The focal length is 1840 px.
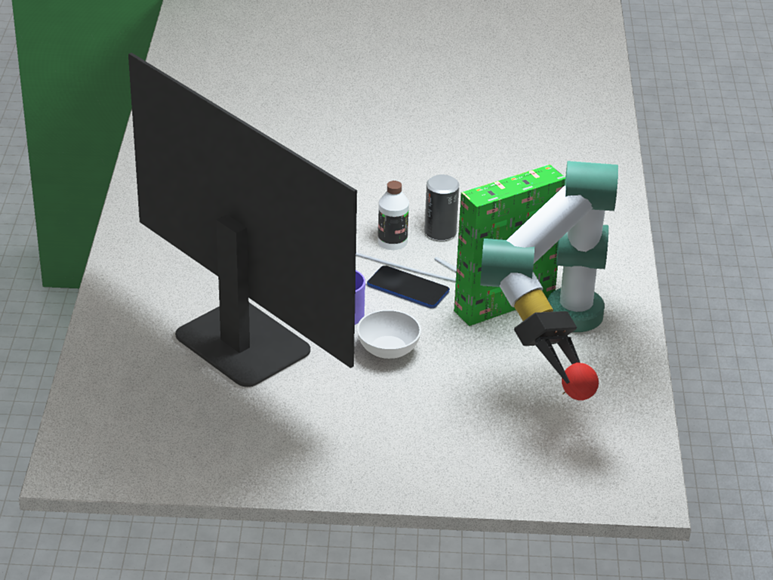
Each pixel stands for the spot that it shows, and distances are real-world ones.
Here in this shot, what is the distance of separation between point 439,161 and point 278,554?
1018 mm

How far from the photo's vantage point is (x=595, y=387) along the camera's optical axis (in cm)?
315.7

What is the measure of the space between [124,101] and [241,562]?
4.088 ft

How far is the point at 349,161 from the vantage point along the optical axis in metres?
3.939

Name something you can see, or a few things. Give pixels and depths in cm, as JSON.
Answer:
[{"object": "monitor", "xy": [245, 229], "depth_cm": 324.3}, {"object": "can", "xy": [441, 207], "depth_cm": 365.6}]

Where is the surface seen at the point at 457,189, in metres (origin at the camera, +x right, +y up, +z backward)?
(0.141, 0.198, -3.652)

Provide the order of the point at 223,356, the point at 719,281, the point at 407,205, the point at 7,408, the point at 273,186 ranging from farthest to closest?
1. the point at 719,281
2. the point at 7,408
3. the point at 407,205
4. the point at 223,356
5. the point at 273,186

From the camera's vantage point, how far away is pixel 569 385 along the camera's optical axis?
3152 mm

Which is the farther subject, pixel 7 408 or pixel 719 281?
pixel 719 281

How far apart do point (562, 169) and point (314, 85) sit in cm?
63.1

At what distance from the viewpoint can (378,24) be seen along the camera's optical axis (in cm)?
442.6

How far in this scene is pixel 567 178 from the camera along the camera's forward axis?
322.8cm

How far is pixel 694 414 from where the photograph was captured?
472.0cm

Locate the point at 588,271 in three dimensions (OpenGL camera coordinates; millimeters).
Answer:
(375, 34, -3422)

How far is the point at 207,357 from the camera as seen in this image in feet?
11.082

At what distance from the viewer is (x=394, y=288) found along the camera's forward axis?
11.698ft

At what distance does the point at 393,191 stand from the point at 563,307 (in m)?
0.414

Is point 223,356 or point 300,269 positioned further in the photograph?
point 223,356
